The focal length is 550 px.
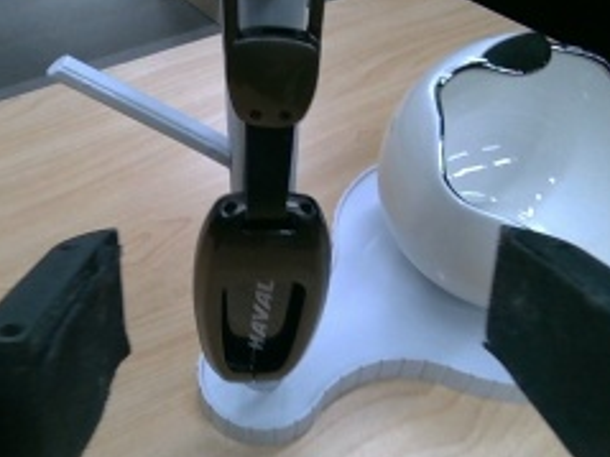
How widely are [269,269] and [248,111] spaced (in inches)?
1.91

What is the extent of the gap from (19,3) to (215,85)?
1776 mm

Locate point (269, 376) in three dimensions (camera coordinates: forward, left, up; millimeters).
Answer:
(193, 13, -52)

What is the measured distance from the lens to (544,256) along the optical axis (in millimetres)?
90

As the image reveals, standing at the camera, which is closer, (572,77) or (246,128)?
(246,128)

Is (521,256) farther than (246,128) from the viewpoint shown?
No

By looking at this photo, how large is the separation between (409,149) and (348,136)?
156mm

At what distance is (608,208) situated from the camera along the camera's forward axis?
28.7 centimetres

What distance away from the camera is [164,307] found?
10.97 inches

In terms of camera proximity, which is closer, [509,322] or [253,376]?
[509,322]

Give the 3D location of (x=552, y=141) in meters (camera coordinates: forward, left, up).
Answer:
(0.306, -0.130, 0.046)

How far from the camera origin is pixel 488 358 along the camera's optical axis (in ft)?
0.857

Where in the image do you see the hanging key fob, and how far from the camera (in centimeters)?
(261, 292), 16.3 centimeters

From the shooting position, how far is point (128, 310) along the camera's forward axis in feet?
0.905

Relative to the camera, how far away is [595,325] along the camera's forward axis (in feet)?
0.254

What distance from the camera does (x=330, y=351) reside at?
0.255m

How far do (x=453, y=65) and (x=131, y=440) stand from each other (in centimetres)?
21.5

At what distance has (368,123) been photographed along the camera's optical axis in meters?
0.408
